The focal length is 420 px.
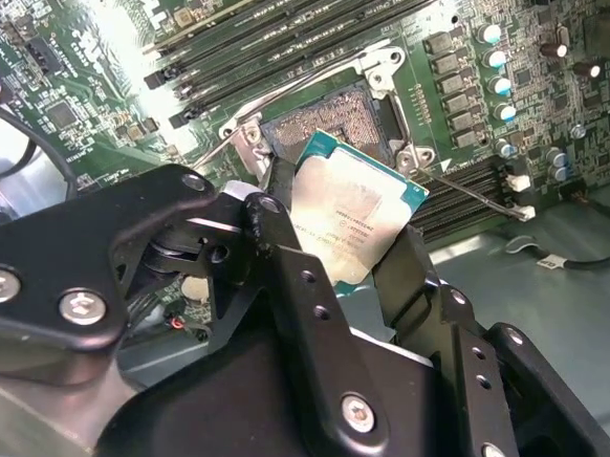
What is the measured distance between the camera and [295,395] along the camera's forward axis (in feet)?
0.217

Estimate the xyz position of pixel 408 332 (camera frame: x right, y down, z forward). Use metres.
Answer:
(0.030, 0.030, 0.120)

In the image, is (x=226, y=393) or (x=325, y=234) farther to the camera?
(x=325, y=234)

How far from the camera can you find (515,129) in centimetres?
22.7

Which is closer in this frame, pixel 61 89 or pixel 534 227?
pixel 61 89

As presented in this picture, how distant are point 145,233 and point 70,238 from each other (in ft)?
0.052

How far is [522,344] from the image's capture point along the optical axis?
0.108 meters

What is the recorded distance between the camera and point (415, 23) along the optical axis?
0.201 meters

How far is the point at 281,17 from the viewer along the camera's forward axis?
197mm

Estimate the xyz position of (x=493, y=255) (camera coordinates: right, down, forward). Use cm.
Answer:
(11.4, 1.6, 24.7)

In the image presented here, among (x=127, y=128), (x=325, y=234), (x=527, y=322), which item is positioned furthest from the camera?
(x=127, y=128)

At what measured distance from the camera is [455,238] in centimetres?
26.0

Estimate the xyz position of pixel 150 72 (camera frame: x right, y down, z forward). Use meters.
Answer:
(-0.078, -0.078, 0.210)

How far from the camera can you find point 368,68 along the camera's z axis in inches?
8.23

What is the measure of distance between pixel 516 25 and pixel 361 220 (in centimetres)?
14.2

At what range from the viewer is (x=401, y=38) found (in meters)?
0.204

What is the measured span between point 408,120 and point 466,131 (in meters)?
0.033

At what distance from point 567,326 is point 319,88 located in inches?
6.51

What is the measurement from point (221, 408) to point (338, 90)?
7.21 inches

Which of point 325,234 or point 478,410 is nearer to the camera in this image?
point 478,410

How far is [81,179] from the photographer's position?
9.32 inches

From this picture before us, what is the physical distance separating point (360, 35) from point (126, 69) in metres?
0.118

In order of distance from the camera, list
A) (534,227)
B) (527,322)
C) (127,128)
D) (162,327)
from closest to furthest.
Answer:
1. (527,322)
2. (127,128)
3. (534,227)
4. (162,327)
